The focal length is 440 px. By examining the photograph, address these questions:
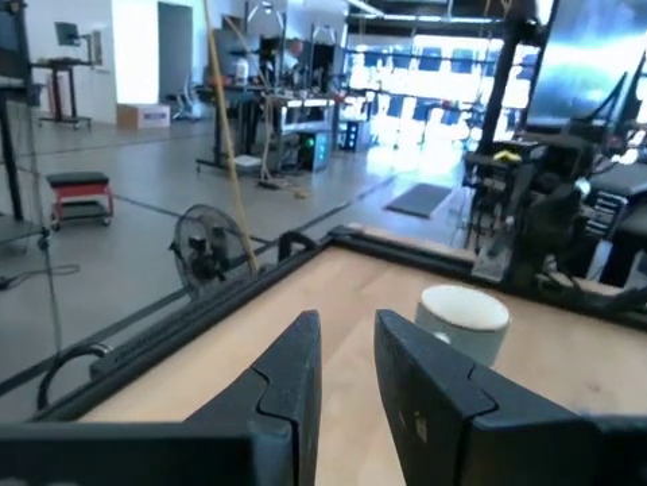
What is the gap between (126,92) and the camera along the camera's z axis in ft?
19.52

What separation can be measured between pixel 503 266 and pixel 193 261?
1.55 m

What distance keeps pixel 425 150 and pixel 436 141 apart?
0.590ft

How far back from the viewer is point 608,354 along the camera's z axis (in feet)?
2.08

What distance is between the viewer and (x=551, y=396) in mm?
530

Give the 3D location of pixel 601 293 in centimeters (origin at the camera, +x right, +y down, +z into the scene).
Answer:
(48.3, 8.8, 77.3)

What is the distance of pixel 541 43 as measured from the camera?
111.2cm

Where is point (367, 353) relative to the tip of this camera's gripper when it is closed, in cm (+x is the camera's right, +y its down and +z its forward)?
(5.1, 12.4, 46.3)

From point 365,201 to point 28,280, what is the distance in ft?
10.38

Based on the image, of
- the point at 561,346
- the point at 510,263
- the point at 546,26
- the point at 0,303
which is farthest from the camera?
the point at 0,303

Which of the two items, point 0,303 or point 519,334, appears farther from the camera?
point 0,303

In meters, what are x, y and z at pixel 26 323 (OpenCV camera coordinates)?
(-1.460, 0.394, 2.057)

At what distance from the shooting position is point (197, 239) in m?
1.96

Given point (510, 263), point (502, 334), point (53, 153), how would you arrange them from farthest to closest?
1. point (53, 153)
2. point (510, 263)
3. point (502, 334)

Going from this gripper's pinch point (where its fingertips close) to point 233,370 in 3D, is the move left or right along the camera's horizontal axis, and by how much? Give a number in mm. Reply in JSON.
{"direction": "left", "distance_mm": 112}

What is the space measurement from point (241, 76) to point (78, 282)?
125.11 inches

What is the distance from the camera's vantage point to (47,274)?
2.52 m

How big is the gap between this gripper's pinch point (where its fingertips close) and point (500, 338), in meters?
0.38

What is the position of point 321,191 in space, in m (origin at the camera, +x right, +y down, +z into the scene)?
(-0.029, -0.575, 4.863)

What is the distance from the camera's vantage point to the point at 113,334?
204.4cm

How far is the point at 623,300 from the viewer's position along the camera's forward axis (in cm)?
72.2

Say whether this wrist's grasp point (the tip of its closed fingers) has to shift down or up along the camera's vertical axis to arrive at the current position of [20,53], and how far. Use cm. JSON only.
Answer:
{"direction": "up", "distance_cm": 106.1}

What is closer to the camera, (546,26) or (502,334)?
(502,334)

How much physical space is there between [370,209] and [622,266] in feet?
10.81

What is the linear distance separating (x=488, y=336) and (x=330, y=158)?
5993 mm

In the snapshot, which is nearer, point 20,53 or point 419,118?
point 20,53

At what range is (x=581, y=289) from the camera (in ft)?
2.53
